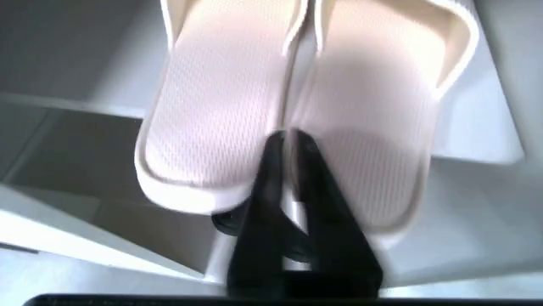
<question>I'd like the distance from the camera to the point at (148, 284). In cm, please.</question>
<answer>The camera is 68.7cm from the point at (148, 284).</answer>
